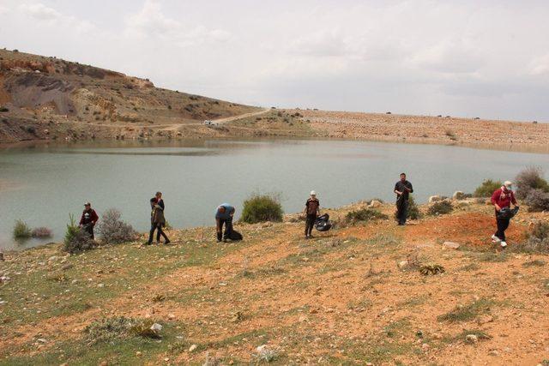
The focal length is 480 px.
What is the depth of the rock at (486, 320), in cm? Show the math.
Opposite edges: (477, 322), (494, 316)
Actual size ≈ 28.5 cm
Size in the image = sqrt((494 - 477)^2 + (322 - 316)^2) = 18 px
Distance = focal length * actual size / size in the image = 480 * 28.5 / 18 = 760.0 cm
